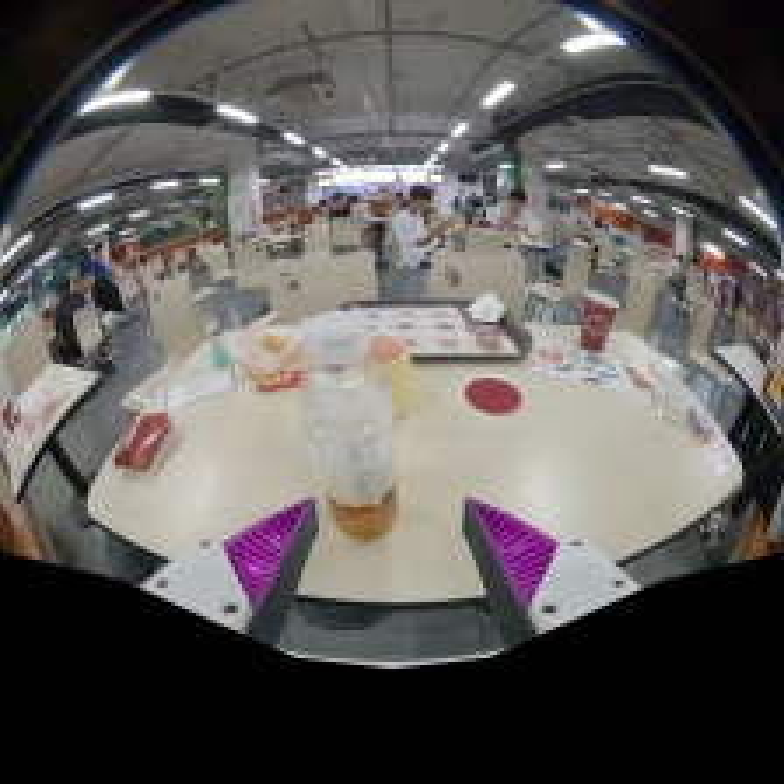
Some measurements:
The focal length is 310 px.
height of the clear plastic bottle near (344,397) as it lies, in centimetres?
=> It's 21cm tall.
